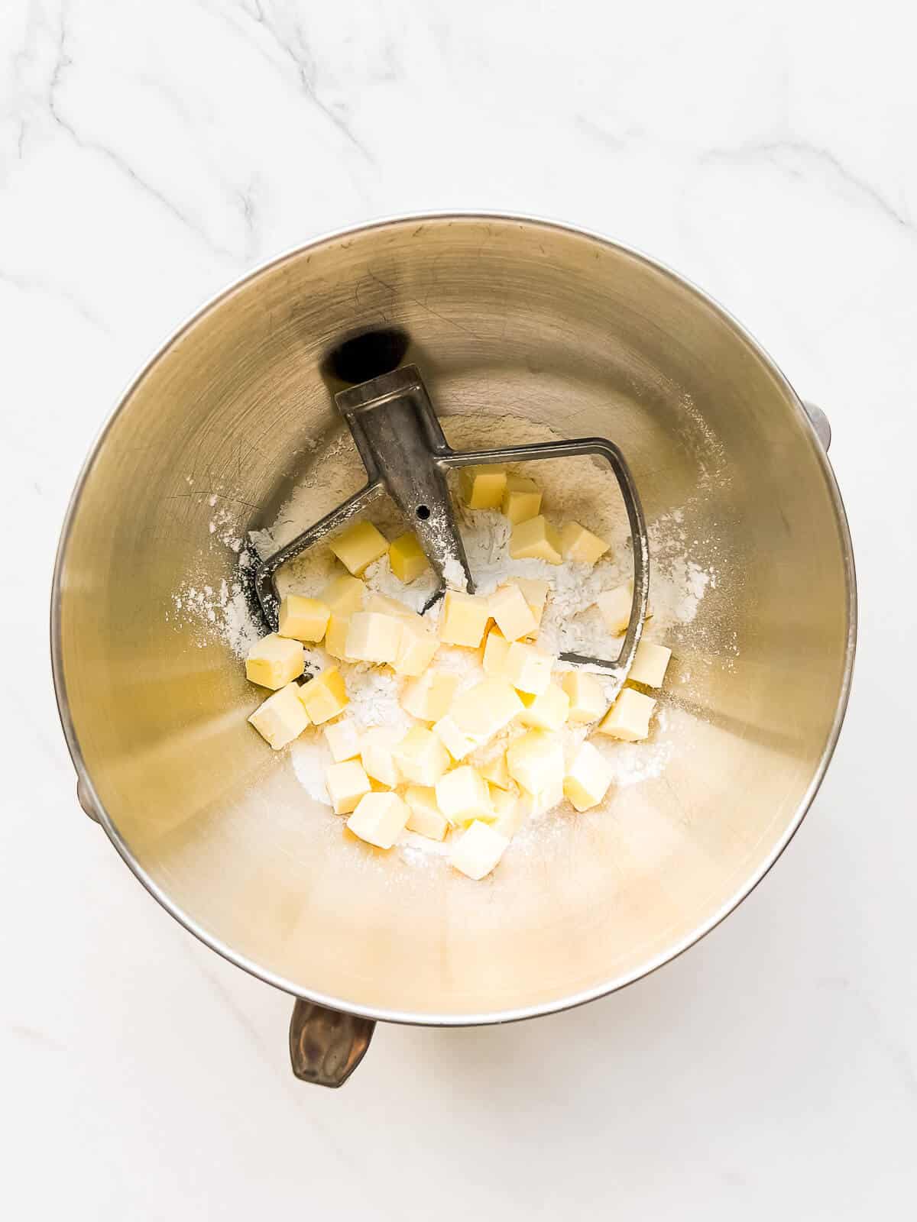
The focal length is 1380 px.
Depth estimate for the bowl handle at (327,1042), please.

0.392m

Which is farther from the spot the photo was taken from, the metal bowl rim or the butter cube at (587,777)?

the butter cube

Does the gap between the lens and the metal beater exceed 0.18m?

yep

What is the distance between the camera and the spot at pixel (243,609)?

0.449m

For this image, determine the depth of the stainless steel mixing bowl.

0.436m

Please tell me the depth of the spot at pixel (606,96) as seen from the camera.

0.451m

What depth does the camera see the spot at pixel (649,44) at?

0.450m

